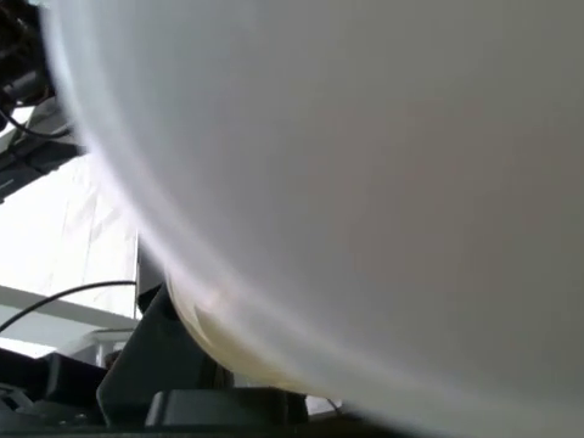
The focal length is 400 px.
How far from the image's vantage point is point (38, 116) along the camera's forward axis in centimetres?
48.8

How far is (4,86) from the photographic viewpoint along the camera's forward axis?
1.445ft

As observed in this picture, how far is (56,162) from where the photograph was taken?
50.9 centimetres

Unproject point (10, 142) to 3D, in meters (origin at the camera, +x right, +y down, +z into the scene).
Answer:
(-0.346, -0.094, 0.495)

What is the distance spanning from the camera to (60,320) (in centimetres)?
140.8

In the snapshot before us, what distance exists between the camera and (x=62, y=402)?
0.321 m

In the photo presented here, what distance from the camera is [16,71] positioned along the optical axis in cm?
43.8

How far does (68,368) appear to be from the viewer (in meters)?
0.331

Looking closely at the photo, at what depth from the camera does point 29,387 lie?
308 millimetres

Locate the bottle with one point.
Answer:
[406, 183]
